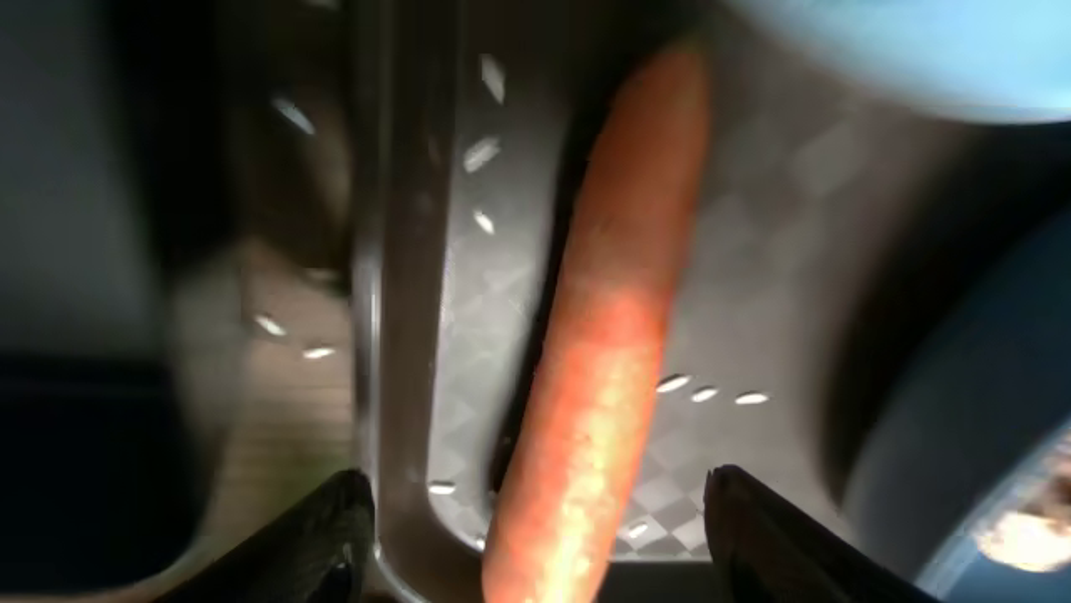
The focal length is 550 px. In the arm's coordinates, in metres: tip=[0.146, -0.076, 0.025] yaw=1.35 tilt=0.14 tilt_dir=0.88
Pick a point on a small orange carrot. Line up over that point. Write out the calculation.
Small orange carrot: at (606, 319)
Going straight down, the gripper lands at: (522, 412)
Gap right in the image ≈ 0.015 m
Gap up in the image ≈ 0.025 m
Image right, in the arm's axes = (cos(yaw), sin(yaw)) = (cos(1.35), sin(1.35)) = (0.219, 0.976)
Image up, in the arm's axes = (-sin(yaw), cos(yaw)) = (-0.976, 0.219)
Move = gap right × image right + gap up × image up = 0.015 × (0.219, 0.976) + 0.025 × (-0.976, 0.219) = (-0.021, 0.020) m
Target = tip + move = (0.146, -0.076) + (-0.021, 0.020) = (0.125, -0.056) m
Length of the move = √((-0.021)² + 0.020²) = 0.029 m
Already lined up (within 0.02 m)? 0.029 ≥ 0.02, so no
